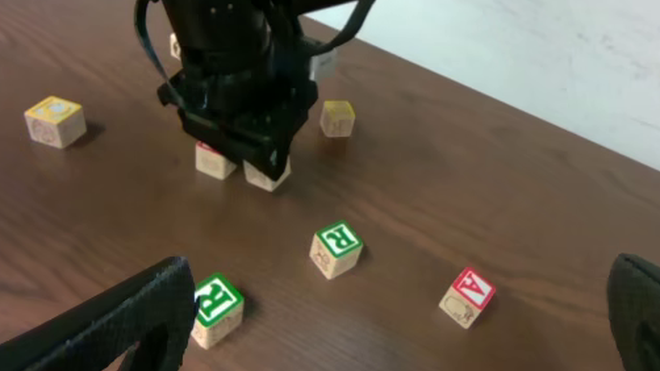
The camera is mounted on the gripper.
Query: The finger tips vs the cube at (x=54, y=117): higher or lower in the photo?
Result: lower
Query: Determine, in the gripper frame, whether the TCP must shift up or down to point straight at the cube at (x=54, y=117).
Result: down
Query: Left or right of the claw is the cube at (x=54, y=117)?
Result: left
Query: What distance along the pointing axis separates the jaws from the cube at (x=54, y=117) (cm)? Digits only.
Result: 26.0
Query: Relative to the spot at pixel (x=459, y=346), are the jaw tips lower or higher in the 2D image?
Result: higher
